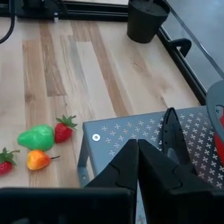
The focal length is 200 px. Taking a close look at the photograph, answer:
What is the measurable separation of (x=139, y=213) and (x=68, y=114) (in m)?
0.260

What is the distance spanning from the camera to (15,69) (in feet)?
1.478

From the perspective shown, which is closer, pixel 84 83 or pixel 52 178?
pixel 52 178

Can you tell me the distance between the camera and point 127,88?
0.483 metres

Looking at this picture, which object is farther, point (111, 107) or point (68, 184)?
point (111, 107)

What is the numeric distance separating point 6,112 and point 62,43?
9.62 inches

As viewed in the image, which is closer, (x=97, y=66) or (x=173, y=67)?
(x=97, y=66)

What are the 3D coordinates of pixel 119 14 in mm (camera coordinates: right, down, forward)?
(25, -316, 652)

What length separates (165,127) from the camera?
24.5 centimetres

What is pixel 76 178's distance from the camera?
334 millimetres

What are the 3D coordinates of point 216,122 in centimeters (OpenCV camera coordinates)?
(9.2, 1.0, 17.4)

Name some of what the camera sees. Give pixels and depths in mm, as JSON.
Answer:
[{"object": "green fruit", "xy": [36, 137], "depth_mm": 344}, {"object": "grey perforated platform", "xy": [124, 134], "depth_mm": 242}]

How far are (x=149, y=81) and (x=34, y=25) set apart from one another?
1.140 ft

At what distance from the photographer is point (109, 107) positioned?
438 millimetres

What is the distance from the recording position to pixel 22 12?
54.6 cm

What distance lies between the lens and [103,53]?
54.2 centimetres

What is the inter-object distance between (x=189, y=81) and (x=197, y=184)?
516mm

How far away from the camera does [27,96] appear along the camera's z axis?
41.4 centimetres
